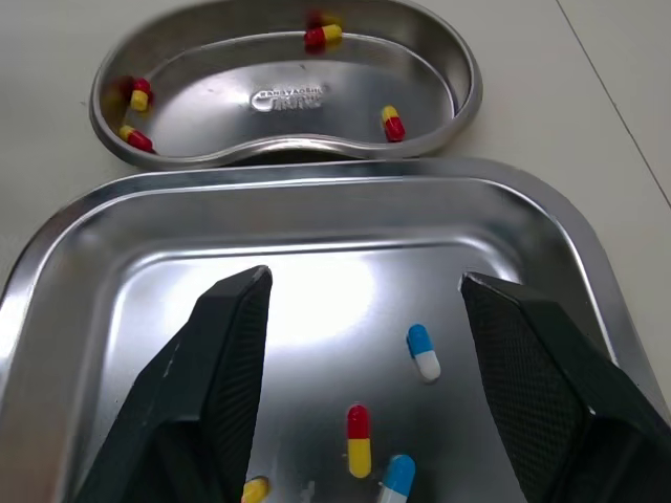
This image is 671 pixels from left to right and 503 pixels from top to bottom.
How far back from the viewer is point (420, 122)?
22.6 centimetres

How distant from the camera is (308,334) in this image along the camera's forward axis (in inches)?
6.43

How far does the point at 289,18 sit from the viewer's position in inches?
9.36

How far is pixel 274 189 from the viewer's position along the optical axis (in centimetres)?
16.5

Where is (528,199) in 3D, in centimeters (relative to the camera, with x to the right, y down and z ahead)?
(7.7, -2.2, 16.1)

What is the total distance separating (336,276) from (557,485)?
4.73 inches

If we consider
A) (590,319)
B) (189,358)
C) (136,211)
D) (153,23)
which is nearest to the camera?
(189,358)

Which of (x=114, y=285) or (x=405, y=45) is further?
(x=405, y=45)

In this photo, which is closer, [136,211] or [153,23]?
[136,211]

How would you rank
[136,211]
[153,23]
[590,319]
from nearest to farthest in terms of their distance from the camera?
1. [590,319]
2. [136,211]
3. [153,23]

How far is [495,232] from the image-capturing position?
0.589 ft

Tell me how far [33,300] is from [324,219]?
11.2cm

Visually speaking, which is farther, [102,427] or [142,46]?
[142,46]

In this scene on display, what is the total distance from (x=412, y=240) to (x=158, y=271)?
112 mm

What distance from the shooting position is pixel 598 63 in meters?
0.262

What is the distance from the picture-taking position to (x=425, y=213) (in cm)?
17.8

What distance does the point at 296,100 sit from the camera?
0.236 meters

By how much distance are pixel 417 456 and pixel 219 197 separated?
123 mm

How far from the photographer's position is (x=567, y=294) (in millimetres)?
151

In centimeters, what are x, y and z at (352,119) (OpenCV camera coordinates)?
(1.0, -7.6, 23.0)

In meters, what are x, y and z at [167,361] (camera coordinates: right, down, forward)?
(-0.027, 0.017, 0.064)

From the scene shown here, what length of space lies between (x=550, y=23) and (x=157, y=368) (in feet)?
1.093

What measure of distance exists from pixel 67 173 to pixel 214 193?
0.313 feet
